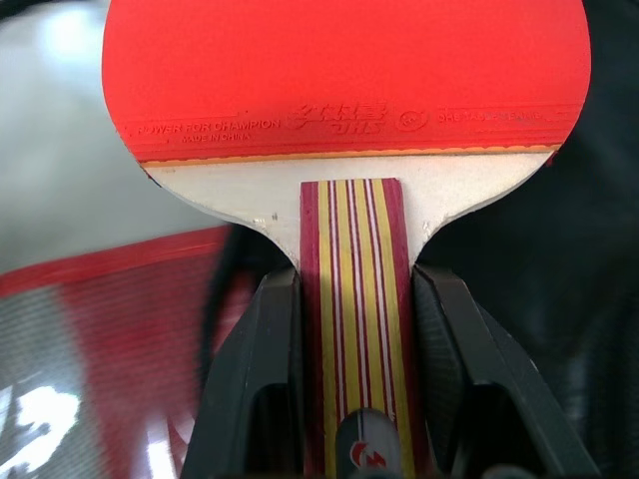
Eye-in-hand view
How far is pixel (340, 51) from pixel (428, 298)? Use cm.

About 7.5 cm

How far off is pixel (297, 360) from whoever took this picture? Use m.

About 0.066 m

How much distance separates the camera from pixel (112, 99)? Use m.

About 0.111 m

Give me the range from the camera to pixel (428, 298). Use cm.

About 7.5 cm

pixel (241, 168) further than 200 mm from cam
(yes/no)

No

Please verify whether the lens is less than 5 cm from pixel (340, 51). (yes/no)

No

